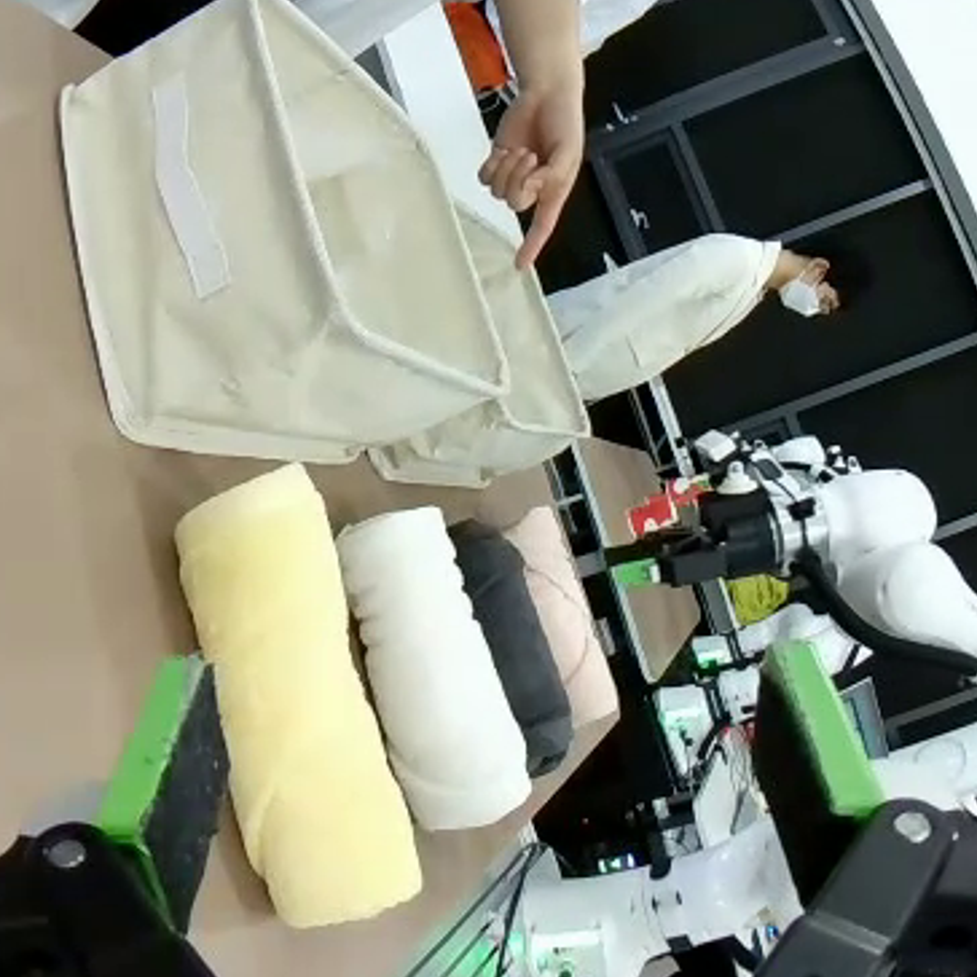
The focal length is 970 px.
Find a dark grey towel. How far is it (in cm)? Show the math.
Position in the image: (492, 570)
Edge pixels: (476, 524), (557, 765)
Size in the image = sqrt((557 - 476)**2 + (765 - 524)**2) = 254 px
Real size ~ 20.5 cm
Depth = focal length * real size / size in the image = 970 * 20.5 / 254 = 78.3 cm
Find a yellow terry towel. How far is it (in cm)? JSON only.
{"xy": [320, 803], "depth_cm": 41.8}
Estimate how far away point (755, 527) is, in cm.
89.4
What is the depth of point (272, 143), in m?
0.453
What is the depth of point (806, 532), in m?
0.902
